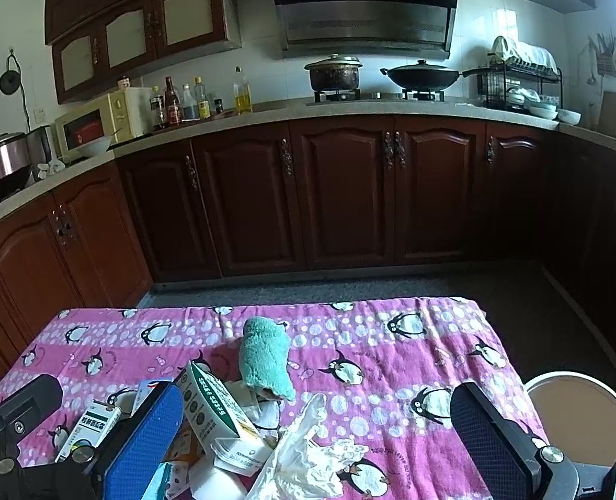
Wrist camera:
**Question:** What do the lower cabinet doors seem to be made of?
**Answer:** Dark reddish-brown wood

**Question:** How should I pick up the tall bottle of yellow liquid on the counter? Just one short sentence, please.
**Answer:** Grip it firmly around the body and keep it upright so it doesn't tip or spill.

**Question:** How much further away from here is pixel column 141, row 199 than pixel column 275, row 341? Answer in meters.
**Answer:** 0.976

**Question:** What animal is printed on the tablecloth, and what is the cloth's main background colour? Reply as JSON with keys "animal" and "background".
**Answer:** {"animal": "penguin", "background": "pink"}

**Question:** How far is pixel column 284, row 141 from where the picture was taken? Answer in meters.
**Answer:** 1.231

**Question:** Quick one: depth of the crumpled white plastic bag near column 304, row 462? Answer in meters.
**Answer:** 0.212

